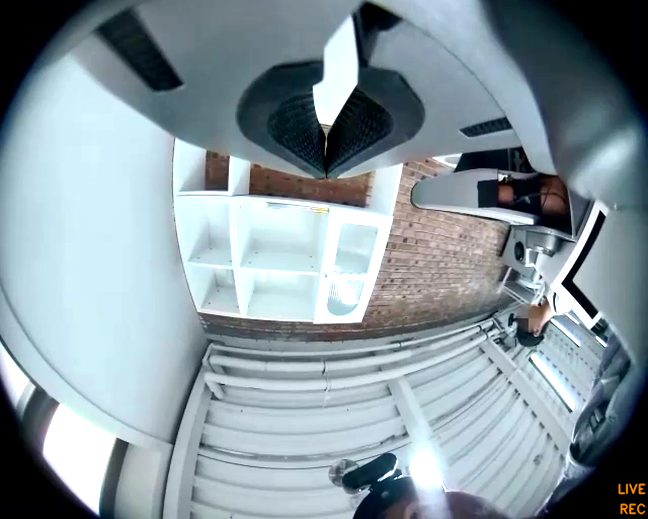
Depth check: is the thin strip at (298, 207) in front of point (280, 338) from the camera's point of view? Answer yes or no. Yes
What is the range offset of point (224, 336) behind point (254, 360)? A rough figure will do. ~7 inches
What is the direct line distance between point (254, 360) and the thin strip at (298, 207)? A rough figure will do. ~50 inches
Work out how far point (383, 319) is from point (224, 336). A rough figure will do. ~63 inches
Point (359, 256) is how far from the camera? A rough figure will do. ~28 inches
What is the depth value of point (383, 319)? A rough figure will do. ~55 inches
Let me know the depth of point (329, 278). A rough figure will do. ~29 inches
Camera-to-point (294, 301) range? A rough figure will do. ~37 inches
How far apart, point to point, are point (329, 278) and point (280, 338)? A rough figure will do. ~40 inches
